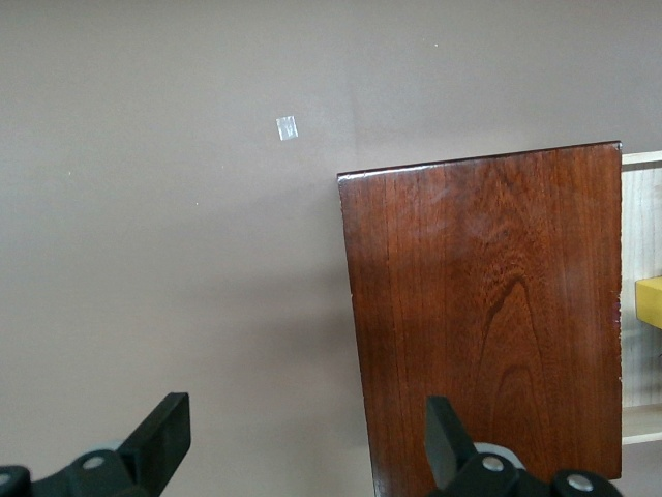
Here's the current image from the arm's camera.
Q1. Alignment to the white bar @ <639, 157>, two components please: lateral and vertical. [inches] No need to be exact. Count right and up as positive.
A1. (+12, +5)

Q2. Would moving the gripper 14 inches in its pointing direction leave it still before the white bar @ <639, 157>?
A2. no

